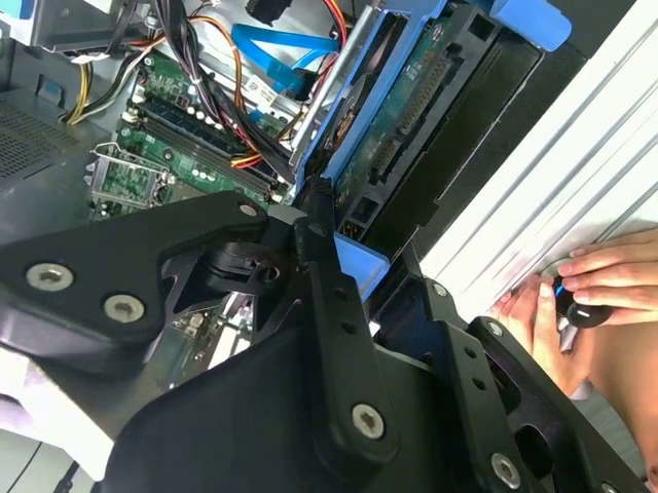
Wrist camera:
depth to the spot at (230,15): 345mm
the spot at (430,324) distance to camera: 106mm
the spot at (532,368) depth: 104mm
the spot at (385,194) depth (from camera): 124mm
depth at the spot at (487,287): 469mm
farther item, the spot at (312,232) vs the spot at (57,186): The spot at (57,186)
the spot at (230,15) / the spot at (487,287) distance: 383mm
